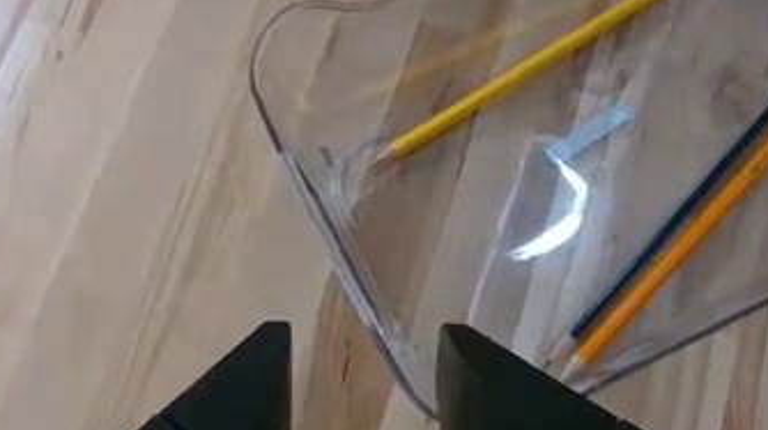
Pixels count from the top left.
**Question:** Reading this photo left to right like a line of text, which comes first, the yellow pencil at (534, 65) or the orange pencil at (718, 205)?
A. the yellow pencil
B. the orange pencil
**Answer:** A.

**Question:** In the camera's view, would moving the gripper a little to the left bring it sideways nearer to the orange pencil at (718, 205)?
A. yes
B. no
**Answer:** B.

**Question:** Drag the yellow pencil at (534, 65) horizontally toward the nearest side edge of the frame. Which of its sides is at the front, left or right?
A. left
B. right
**Answer:** B.

**Question:** If this picture were rotated 90 degrees counterclockwise, which of the orange pencil at (718, 205) or the yellow pencil at (534, 65) would be further left?
A. the yellow pencil
B. the orange pencil
**Answer:** A.

